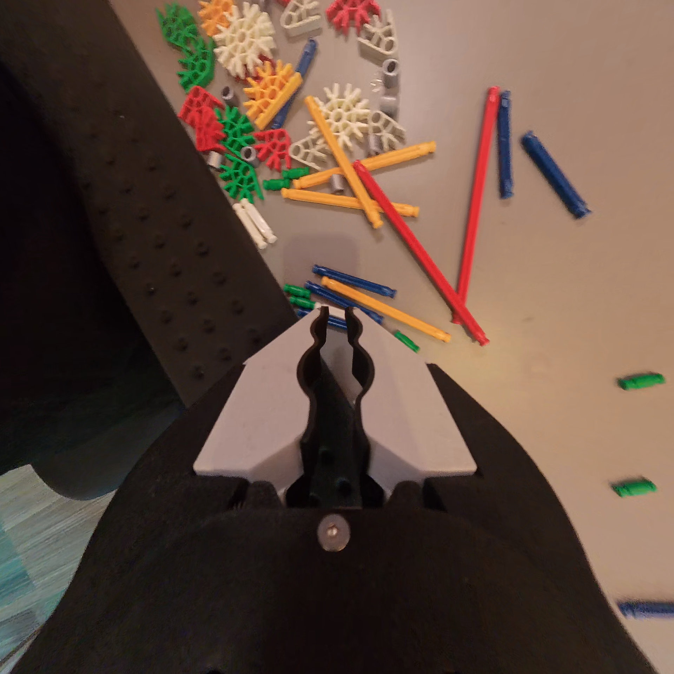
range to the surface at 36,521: 158.4 cm
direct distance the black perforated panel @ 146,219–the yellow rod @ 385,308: 16.5 cm
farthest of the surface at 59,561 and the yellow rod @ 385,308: The surface at 59,561
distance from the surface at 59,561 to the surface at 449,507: 250.8 cm
